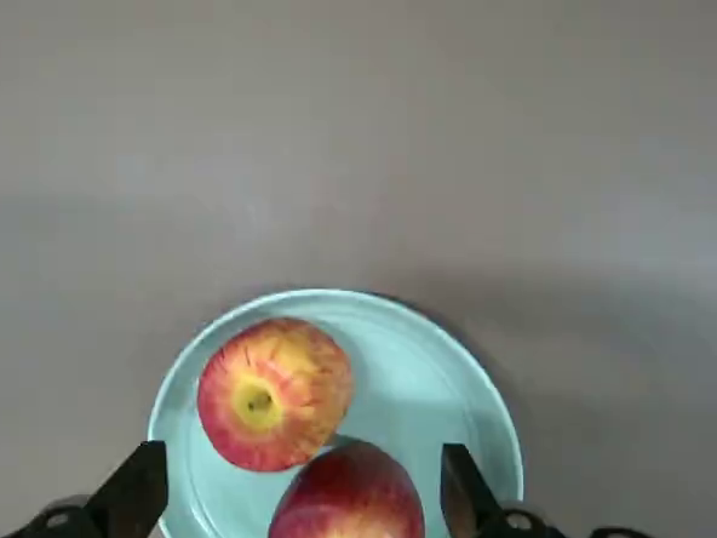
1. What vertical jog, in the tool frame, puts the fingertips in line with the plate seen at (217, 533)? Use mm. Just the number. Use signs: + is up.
-101
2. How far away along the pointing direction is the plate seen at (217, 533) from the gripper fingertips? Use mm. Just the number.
103
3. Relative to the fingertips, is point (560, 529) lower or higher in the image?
lower
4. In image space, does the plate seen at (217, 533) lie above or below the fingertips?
below
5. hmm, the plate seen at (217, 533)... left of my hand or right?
left
